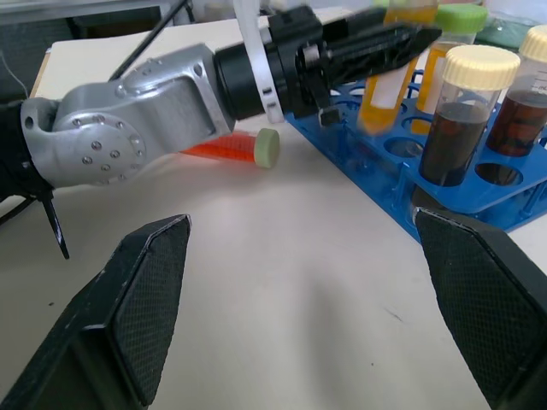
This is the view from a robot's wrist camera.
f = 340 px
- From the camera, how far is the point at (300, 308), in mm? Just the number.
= 187
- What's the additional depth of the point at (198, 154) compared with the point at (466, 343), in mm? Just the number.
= 226
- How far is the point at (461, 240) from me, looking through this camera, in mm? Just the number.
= 77
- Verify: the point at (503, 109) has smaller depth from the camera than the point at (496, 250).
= no
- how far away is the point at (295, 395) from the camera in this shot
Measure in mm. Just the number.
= 153
